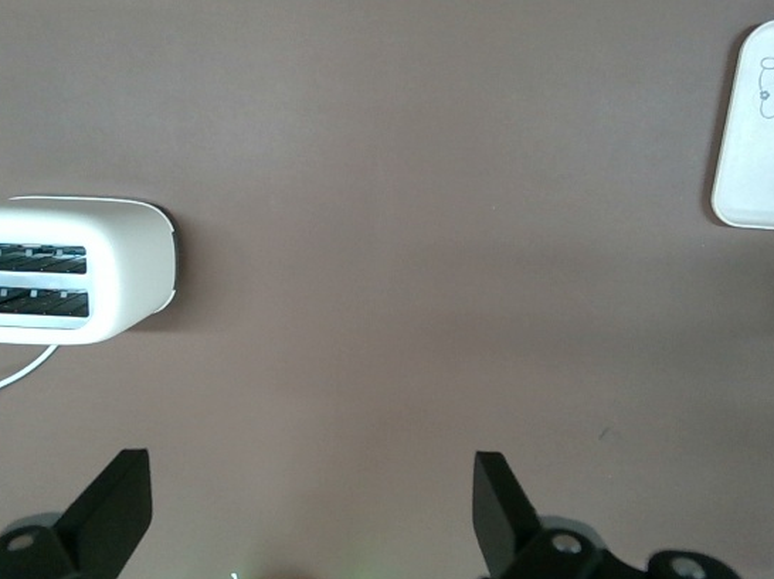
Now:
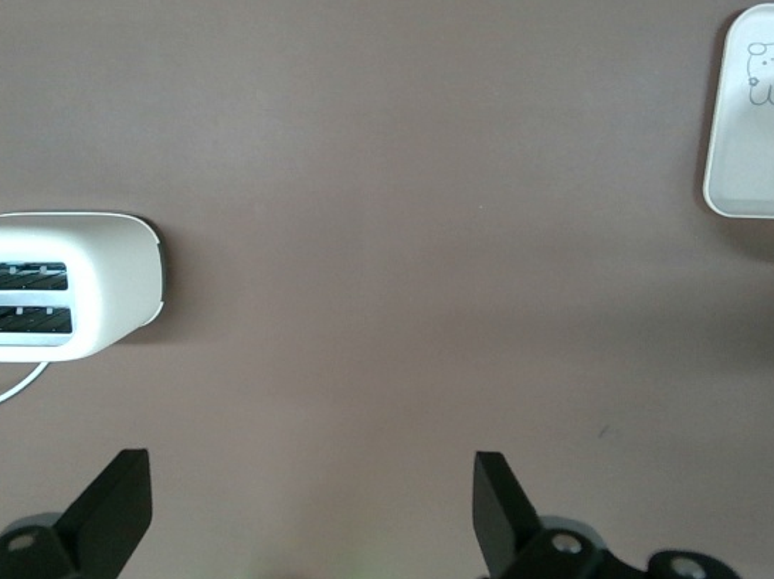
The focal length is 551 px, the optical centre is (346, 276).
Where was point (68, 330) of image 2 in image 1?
[84, 314]
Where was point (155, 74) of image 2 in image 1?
[176, 64]
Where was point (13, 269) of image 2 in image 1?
[29, 252]
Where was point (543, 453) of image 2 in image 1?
[545, 453]
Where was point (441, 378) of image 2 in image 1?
[447, 376]
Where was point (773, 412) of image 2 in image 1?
[771, 420]
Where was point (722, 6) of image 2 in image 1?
[736, 20]
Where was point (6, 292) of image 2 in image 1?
[24, 274]
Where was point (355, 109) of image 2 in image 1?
[373, 107]
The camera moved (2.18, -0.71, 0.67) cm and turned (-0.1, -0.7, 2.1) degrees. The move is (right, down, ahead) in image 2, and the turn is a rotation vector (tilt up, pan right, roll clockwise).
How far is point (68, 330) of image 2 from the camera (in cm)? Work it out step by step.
Same point in image 1: (84, 314)
Lens distortion: small
With the camera's turn undone = (84, 314) rotated by (0.1, 0.7, -2.1) degrees = (94, 322)
Shift in x = 94 - 68 = 26 px
Pixels from centre = 94 - 346 = -252 px
Depth = (focal length * move right - pixels from centre * move ahead) / shift = (551 * 2.18 - (-252) * 0.67) / 26 = (1201.18 - (-168.84)) / 26 = 1370.02 / 26 = 52.7 cm
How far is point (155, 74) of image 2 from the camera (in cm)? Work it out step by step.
Same point in image 1: (176, 64)
Lens distortion: small
With the camera's turn undone = (176, 64) rotated by (0.1, 0.7, -2.1) degrees = (176, 70)
Shift in x = 176 - 155 = 21 px
Pixels from centre = 176 - 346 = -170 px
Depth = (focal length * move right - pixels from centre * move ahead) / shift = (551 * 2.18 - (-170) * 0.67) / 21 = (1201.18 - (-113.9)) / 21 = 1315.08 / 21 = 62.6 cm
